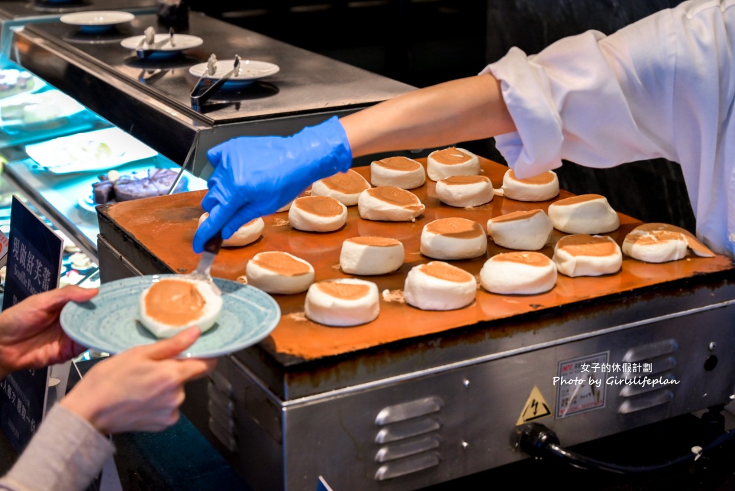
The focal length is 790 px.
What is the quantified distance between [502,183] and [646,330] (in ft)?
2.46

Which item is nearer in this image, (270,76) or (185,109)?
(185,109)

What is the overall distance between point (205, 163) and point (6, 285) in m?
0.65

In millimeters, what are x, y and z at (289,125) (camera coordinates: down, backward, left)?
(-359, -2355, 233)

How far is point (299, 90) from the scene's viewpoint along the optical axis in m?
2.65

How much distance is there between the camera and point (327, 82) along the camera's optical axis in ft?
9.02

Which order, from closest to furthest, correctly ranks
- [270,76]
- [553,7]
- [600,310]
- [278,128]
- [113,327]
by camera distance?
[113,327] → [600,310] → [278,128] → [270,76] → [553,7]

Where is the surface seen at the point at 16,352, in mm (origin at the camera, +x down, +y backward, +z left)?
(212, -1561, 693)

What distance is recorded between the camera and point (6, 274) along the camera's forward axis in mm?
2201

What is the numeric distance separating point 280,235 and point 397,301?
483 millimetres

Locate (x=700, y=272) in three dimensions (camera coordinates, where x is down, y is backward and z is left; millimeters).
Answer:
(56, -1643, -692)

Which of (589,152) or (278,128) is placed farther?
(278,128)

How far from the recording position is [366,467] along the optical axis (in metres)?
1.41

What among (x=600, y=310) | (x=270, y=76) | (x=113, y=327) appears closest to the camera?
(x=113, y=327)

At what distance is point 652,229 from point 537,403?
0.54 metres

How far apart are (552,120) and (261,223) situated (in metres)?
0.71

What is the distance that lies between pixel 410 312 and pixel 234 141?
52 centimetres

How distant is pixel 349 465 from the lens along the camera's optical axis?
139cm

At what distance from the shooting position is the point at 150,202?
207 cm

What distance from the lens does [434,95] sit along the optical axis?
1.66 meters

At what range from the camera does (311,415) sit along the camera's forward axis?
4.32ft

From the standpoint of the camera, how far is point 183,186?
2.21 m

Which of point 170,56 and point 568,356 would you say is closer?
point 568,356
